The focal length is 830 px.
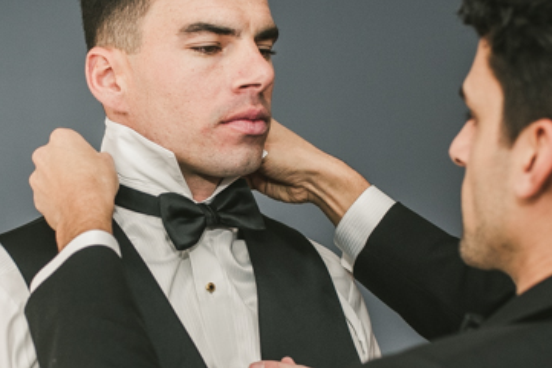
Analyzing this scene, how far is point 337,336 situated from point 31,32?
108 inches

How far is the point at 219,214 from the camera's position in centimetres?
127

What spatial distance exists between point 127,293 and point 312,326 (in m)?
0.43

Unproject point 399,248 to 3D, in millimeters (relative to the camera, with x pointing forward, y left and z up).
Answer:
(1386, -201, -107)

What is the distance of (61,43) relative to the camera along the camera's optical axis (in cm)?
360

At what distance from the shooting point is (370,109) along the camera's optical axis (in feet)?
12.7

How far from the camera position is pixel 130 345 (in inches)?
33.4

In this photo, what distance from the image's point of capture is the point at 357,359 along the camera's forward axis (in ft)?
4.19

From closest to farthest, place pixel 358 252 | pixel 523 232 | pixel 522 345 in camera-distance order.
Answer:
pixel 522 345 → pixel 523 232 → pixel 358 252

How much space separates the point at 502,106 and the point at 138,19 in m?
0.63

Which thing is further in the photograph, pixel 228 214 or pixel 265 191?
pixel 265 191

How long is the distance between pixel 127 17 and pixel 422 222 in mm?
594

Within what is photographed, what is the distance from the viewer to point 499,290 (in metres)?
1.38

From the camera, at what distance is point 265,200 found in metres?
3.65

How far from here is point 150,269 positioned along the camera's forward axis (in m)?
1.20

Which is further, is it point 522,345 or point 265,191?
point 265,191

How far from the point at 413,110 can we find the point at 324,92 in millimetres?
426

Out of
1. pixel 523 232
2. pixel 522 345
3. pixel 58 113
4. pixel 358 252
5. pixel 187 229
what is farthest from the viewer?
pixel 58 113

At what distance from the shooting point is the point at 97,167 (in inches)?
43.3

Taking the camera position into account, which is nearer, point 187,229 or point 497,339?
point 497,339

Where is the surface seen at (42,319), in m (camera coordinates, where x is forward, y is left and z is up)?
(0.89, 0.26, -0.15)

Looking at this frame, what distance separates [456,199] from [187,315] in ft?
9.44

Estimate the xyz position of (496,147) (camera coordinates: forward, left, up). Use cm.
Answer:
(90, -23, 4)
